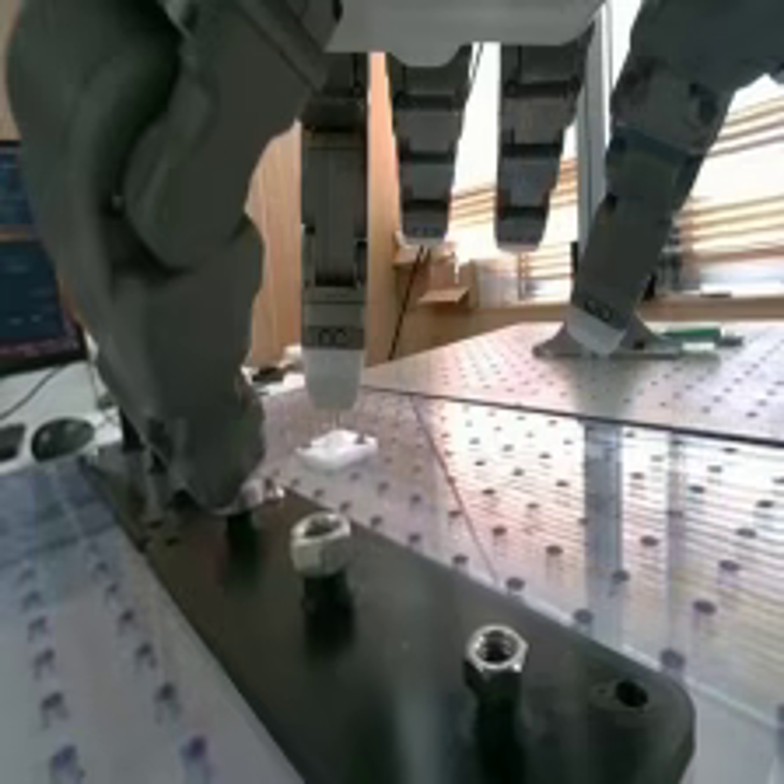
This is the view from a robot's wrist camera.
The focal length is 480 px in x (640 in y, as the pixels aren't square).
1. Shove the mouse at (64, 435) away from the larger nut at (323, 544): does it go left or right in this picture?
left
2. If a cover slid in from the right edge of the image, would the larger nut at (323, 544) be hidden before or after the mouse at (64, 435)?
before
